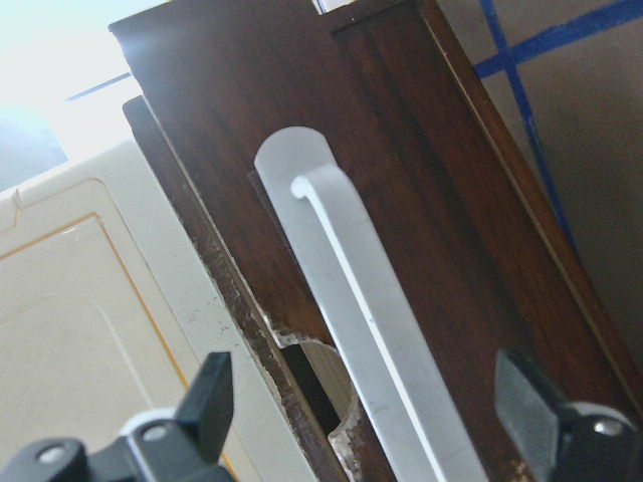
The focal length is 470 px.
The TCP must translate sideways to align with the white bar located at x=343, y=258, by 7 mm to the left.
For pointing at the white bar located at x=343, y=258, the required shift in the wrist image is up.
